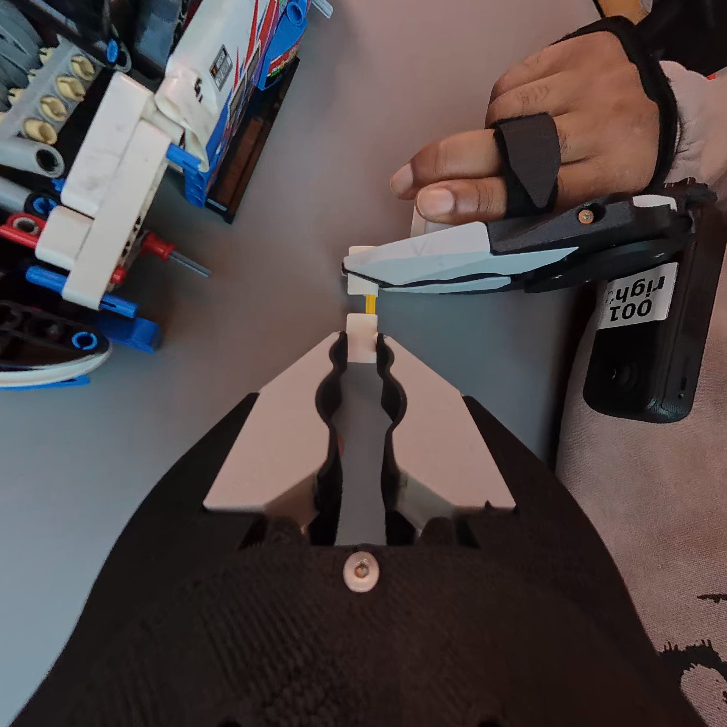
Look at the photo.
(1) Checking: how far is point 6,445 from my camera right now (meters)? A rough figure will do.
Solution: 0.10
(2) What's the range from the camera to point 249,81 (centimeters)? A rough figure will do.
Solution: 12
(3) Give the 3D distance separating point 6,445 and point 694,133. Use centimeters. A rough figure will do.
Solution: 39
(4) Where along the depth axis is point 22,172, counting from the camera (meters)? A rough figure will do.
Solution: 0.09
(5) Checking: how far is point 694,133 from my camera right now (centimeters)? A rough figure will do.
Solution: 20
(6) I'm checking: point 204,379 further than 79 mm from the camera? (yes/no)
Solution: yes
